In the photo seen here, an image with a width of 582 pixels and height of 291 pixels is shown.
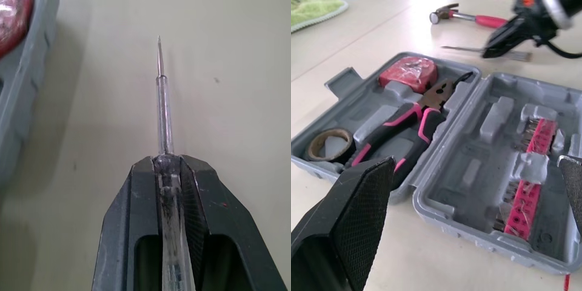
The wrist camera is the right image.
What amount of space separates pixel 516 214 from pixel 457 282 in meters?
0.060

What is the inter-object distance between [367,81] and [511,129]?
17.1 cm

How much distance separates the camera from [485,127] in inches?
9.03

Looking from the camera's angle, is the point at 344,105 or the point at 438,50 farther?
the point at 438,50

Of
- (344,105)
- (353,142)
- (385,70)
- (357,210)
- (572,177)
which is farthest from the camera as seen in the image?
(385,70)

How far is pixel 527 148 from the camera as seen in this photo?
0.212 m

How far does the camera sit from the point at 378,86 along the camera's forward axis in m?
0.293

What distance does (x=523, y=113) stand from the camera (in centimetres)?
23.9

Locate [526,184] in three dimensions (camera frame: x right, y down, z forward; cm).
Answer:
(7.0, 3.0, 18.4)

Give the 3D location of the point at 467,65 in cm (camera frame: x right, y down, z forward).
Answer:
(3.9, -9.8, 29.4)

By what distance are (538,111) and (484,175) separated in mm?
92

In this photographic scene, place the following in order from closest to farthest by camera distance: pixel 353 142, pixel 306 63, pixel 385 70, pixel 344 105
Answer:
pixel 353 142, pixel 344 105, pixel 385 70, pixel 306 63

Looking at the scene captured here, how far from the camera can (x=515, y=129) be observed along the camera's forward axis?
0.767ft

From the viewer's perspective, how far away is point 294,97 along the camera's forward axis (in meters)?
0.300

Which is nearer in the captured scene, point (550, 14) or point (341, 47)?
point (550, 14)

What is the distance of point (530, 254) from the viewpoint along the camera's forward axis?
0.145m

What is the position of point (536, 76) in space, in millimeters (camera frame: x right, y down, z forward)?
(131, -91, 305)

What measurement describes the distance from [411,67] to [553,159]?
7.65 inches

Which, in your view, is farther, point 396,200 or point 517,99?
point 517,99

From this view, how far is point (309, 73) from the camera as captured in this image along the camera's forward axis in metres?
0.337

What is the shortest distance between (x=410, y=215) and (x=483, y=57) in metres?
0.248

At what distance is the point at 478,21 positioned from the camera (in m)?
0.422

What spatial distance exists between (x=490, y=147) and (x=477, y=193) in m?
0.050
